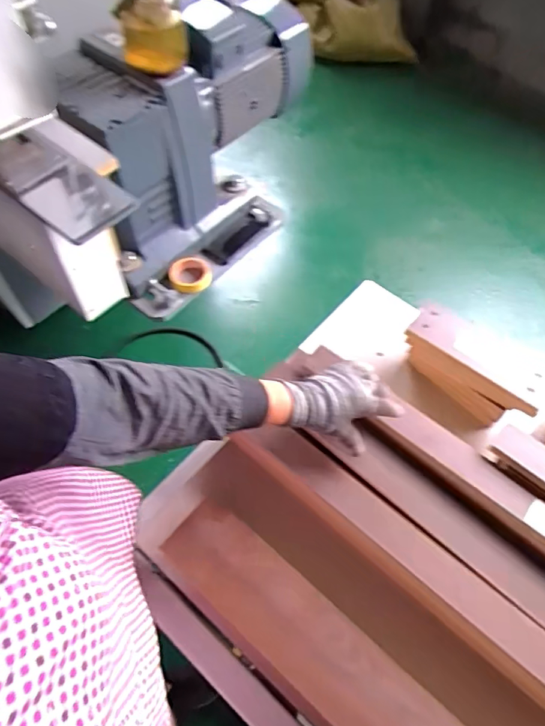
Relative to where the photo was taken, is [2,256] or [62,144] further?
[2,256]

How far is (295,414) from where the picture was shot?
0.572 metres

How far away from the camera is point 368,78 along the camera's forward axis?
2.495 metres

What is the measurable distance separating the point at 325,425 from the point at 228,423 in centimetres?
14.0

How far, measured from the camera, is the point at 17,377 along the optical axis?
1.113ft

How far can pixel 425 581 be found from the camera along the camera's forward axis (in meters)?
0.601

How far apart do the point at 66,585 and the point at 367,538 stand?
16.49 inches

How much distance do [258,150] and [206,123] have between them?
4.418 feet

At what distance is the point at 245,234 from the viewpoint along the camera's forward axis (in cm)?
130.4

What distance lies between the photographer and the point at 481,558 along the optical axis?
62.9 cm

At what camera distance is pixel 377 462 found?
0.677 m

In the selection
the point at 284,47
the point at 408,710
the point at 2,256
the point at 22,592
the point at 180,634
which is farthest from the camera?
the point at 2,256

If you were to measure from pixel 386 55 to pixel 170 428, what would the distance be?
2.672 m

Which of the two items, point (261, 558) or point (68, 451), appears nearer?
point (68, 451)

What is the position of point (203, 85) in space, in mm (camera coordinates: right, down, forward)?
(-147, -592, 1025)

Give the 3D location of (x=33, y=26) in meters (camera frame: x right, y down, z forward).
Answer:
(-0.359, -0.506, 0.722)

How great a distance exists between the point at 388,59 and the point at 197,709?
285.4 cm

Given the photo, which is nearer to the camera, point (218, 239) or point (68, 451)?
point (68, 451)

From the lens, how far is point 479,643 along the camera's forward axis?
1.925 ft

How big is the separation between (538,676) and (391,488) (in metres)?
0.261

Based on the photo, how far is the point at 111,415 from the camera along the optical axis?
1.370 ft

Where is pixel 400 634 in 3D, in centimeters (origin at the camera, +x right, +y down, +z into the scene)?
(16.4, 34.8, 61.6)

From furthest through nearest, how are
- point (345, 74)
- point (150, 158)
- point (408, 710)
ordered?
point (345, 74) → point (150, 158) → point (408, 710)
